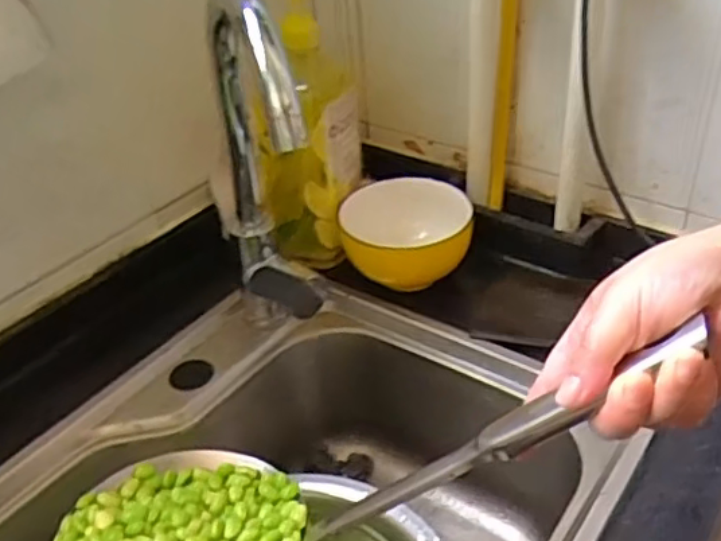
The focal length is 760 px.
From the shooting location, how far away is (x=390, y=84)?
3.200ft

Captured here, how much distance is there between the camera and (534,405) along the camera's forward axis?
14.18 inches

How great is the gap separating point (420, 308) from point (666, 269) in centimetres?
44.2

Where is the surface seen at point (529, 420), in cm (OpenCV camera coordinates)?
(8.2, 7.3, 35.6)

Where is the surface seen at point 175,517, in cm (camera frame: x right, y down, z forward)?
(-11.0, 14.8, 45.4)

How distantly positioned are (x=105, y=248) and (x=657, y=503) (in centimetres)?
56.8

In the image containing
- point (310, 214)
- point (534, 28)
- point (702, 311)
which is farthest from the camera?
point (310, 214)

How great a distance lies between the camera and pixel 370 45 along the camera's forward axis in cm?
93.6

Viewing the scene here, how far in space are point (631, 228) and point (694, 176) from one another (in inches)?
3.79

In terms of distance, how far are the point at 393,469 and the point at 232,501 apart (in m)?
0.32

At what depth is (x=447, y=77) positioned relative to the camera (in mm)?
921

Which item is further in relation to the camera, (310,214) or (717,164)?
(310,214)

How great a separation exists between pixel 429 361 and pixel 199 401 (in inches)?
8.44

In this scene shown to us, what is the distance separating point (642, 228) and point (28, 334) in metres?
0.61

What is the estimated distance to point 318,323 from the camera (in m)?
0.76

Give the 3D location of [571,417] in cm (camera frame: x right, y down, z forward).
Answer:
(9.8, 6.8, 34.0)

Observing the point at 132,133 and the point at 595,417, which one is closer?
the point at 595,417

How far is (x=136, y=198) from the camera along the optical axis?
82.4 centimetres

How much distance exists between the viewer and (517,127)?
0.81m

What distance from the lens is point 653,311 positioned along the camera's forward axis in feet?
1.06

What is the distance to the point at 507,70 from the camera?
765 mm

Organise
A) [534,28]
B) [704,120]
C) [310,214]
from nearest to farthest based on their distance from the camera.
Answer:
[704,120], [534,28], [310,214]

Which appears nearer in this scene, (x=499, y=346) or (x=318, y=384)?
(x=499, y=346)
